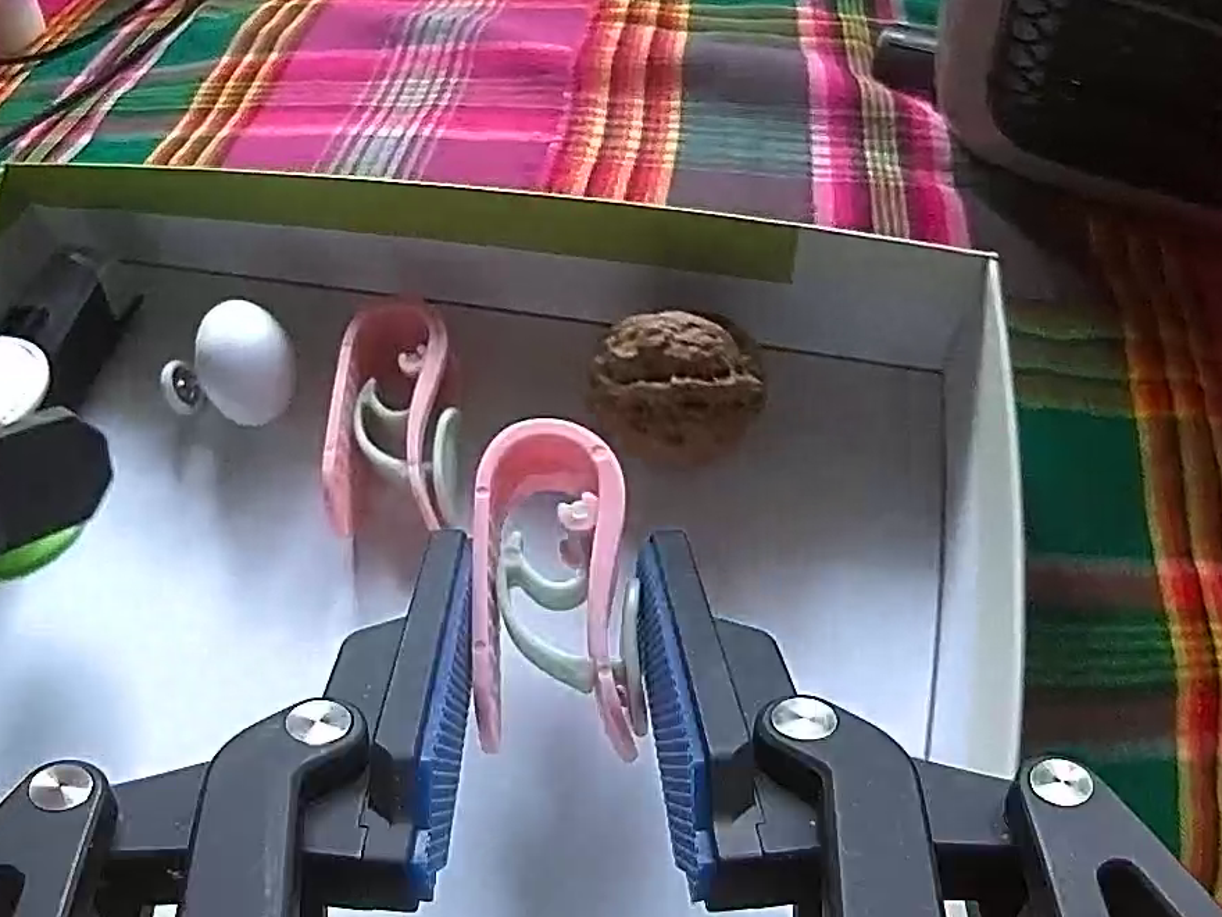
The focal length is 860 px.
1. What's the distance from my viewpoint to the walnut, in centimetres?
14.3
2. How wide does the walnut measure, in centimetres?
3.1
3. In this picture, how far from the camera is the pink clip at <396, 342>, in centimetres?
16.6
